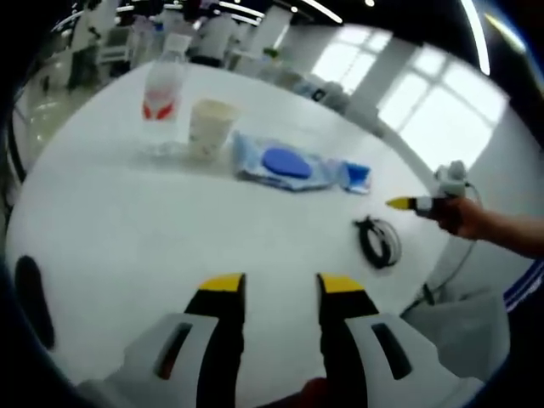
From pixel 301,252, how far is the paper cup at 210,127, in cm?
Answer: 20.3
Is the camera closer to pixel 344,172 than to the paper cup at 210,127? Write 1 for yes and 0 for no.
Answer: 0
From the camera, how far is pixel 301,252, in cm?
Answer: 22.9
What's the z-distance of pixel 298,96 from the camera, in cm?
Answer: 99.1
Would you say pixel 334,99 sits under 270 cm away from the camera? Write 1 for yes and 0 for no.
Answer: 1
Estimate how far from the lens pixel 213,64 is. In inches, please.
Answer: 69.9
